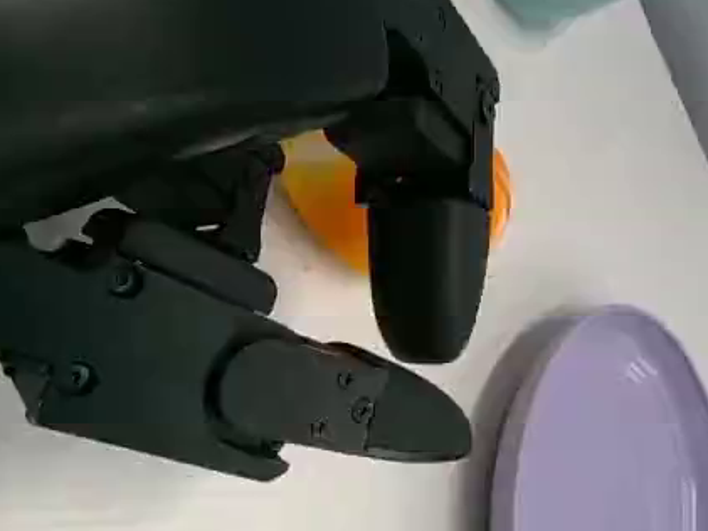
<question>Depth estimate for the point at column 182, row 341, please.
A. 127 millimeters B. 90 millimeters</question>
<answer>B</answer>
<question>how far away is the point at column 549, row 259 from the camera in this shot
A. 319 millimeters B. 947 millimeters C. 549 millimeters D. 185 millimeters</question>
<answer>A</answer>
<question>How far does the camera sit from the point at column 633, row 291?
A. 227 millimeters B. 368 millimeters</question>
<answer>B</answer>
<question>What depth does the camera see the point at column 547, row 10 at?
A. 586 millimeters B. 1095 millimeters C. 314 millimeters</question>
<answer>C</answer>
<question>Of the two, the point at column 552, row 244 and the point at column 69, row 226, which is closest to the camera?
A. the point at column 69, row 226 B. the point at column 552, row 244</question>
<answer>A</answer>
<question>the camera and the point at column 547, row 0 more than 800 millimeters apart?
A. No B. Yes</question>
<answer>A</answer>
